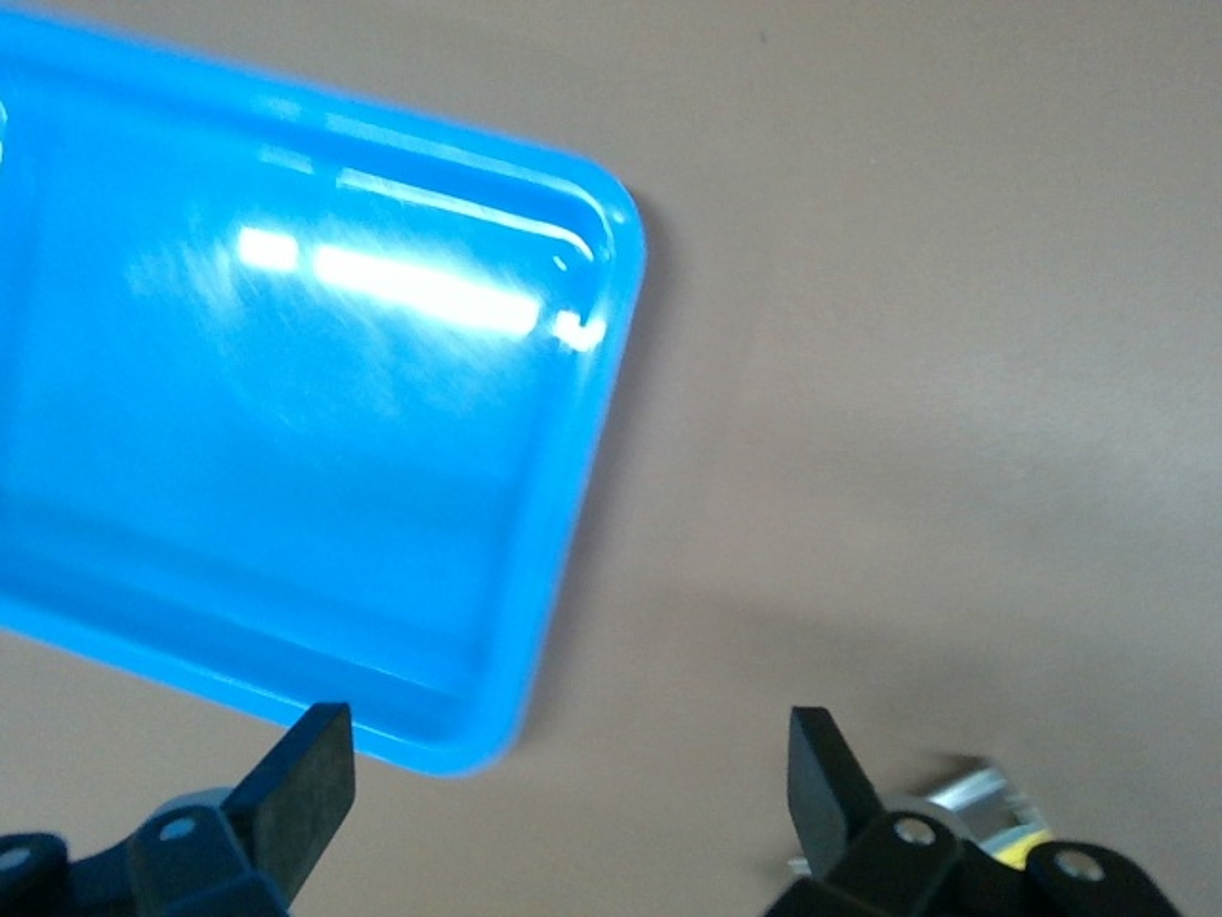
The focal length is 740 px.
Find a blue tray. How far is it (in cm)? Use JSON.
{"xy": [316, 325], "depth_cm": 32.9}
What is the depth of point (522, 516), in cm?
32.7
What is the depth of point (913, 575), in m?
0.314
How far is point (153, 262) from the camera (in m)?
0.333
